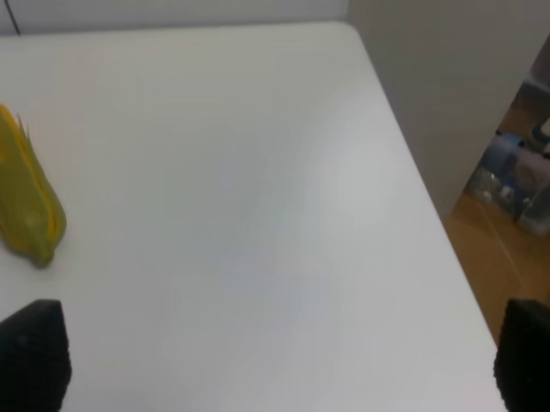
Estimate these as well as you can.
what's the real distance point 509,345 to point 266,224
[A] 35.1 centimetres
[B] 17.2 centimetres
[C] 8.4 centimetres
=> A
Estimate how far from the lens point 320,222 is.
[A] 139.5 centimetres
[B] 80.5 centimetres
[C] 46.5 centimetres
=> C
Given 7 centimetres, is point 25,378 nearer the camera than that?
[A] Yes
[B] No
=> B
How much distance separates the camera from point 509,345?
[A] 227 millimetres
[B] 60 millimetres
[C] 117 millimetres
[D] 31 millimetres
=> C
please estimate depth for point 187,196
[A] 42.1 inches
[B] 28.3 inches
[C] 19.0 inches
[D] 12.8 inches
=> C
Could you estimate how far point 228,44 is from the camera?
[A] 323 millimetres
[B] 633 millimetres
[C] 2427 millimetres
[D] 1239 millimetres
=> B
